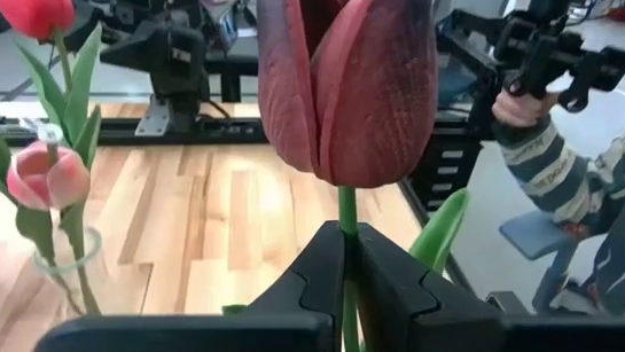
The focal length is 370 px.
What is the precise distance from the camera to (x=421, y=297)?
63mm

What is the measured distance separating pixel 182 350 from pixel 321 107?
0.060 m

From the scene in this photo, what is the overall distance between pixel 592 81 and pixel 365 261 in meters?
0.617

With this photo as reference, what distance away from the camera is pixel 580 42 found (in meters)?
0.528

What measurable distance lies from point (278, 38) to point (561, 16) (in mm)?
642

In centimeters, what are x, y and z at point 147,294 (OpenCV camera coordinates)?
(-20.1, 14.4, 45.1)

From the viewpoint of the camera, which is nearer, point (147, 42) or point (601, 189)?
point (147, 42)

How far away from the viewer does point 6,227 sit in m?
0.529

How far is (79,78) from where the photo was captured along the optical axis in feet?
0.826

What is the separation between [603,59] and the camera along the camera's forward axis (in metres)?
0.517

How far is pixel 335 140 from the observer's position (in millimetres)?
84

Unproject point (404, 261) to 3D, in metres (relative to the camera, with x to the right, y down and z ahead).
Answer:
(0.019, 0.018, 0.078)

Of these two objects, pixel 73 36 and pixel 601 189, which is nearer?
pixel 73 36

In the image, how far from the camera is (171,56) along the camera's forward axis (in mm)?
495

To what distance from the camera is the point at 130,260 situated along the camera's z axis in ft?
1.619

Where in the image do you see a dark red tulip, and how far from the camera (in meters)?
(344, 69), 0.078 meters

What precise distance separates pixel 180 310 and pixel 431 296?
434 mm

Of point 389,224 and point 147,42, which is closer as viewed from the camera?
point 147,42
